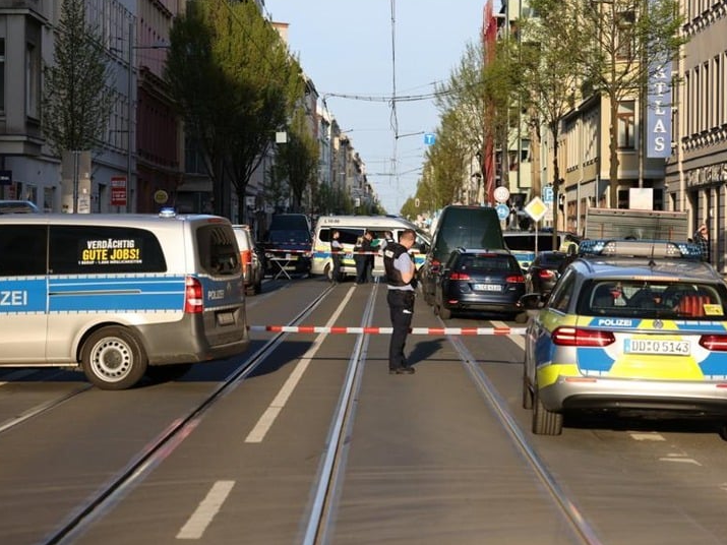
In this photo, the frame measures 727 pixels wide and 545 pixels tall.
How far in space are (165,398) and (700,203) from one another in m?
39.1

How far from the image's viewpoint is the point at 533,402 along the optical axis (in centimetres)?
1346

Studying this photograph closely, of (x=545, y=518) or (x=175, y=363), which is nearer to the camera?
(x=545, y=518)

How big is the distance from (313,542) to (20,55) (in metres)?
35.8

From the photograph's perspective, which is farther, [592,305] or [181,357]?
[181,357]

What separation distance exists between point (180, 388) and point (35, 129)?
28303 mm

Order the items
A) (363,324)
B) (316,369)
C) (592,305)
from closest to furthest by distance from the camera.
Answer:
(592,305), (316,369), (363,324)

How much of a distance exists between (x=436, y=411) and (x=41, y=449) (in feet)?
14.2

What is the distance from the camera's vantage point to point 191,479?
33.9 ft

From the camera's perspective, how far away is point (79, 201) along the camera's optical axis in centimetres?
3589

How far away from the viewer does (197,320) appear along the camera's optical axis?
16.2 meters

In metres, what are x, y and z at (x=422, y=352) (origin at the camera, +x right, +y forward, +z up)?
(0.87, 22.78, -1.18)

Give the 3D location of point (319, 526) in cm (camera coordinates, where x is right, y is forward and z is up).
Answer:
(-24, 861, -141)

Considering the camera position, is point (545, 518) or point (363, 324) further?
point (363, 324)

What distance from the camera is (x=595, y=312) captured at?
12.4 m

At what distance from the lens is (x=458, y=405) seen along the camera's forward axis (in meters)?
15.4

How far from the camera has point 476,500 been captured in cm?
952

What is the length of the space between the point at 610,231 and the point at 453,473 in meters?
29.3

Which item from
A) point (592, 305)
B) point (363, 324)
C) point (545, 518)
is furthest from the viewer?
point (363, 324)

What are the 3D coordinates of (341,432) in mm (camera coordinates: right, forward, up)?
(-188, 13004, -1348)

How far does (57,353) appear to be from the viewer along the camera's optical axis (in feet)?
53.5

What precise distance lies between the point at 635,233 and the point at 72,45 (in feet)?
49.5

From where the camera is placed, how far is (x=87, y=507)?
9.17 meters
